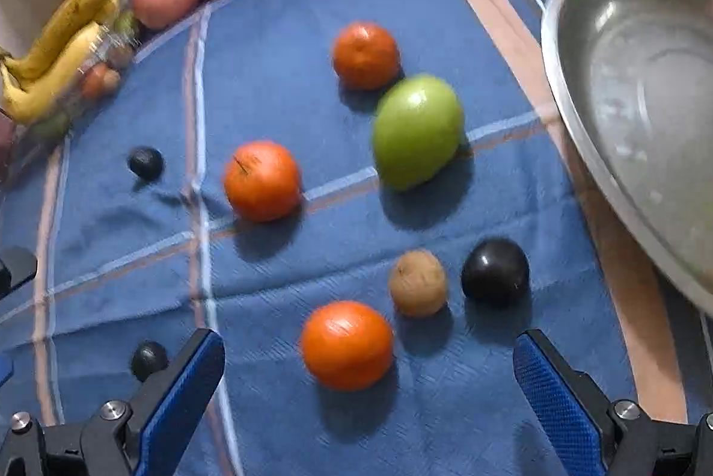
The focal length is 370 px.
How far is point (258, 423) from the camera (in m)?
0.159
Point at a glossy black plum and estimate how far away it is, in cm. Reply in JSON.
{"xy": [495, 271], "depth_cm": 13.3}
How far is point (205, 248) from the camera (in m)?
0.196
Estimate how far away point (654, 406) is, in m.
0.110
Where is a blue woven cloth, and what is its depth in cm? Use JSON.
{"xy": [459, 449], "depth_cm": 13.2}
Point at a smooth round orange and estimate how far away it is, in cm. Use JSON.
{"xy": [347, 345], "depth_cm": 13.1}
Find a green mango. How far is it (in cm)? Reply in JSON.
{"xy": [418, 131], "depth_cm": 14.7}
